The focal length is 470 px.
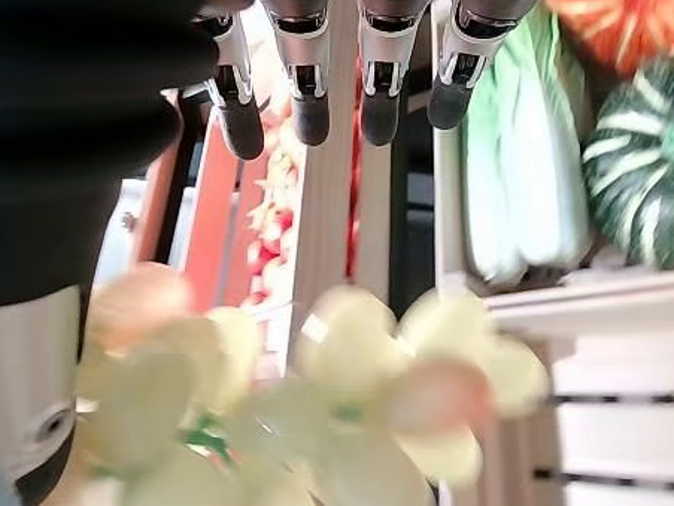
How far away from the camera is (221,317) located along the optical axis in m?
0.141

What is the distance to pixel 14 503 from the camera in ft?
0.249

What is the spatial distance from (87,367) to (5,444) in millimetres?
31

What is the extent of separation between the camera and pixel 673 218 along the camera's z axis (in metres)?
0.385

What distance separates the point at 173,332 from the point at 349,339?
0.154 ft

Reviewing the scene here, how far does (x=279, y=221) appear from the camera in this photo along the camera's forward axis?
2.318 ft

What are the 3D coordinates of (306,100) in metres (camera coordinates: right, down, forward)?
(-0.011, -0.053, 0.167)

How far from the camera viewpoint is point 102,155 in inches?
2.28

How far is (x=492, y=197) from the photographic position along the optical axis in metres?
0.515

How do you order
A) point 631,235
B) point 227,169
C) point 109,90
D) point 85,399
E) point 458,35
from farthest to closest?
1. point 227,169
2. point 631,235
3. point 458,35
4. point 85,399
5. point 109,90

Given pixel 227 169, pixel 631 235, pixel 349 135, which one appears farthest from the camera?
pixel 227 169

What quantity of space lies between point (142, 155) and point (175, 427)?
0.229 feet

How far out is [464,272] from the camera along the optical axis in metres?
0.499

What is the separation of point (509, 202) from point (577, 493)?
29.7 centimetres

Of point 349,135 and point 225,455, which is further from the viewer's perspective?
point 349,135

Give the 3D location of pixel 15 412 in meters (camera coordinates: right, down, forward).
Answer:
(-0.044, 0.022, 0.067)

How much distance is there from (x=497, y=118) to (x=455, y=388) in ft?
1.524

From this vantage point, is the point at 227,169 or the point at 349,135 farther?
the point at 227,169

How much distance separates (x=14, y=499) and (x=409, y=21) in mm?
147

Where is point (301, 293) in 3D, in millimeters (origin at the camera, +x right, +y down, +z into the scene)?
(-33, 39, 443)

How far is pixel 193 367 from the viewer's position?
114mm

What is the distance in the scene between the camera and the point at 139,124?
0.062 metres
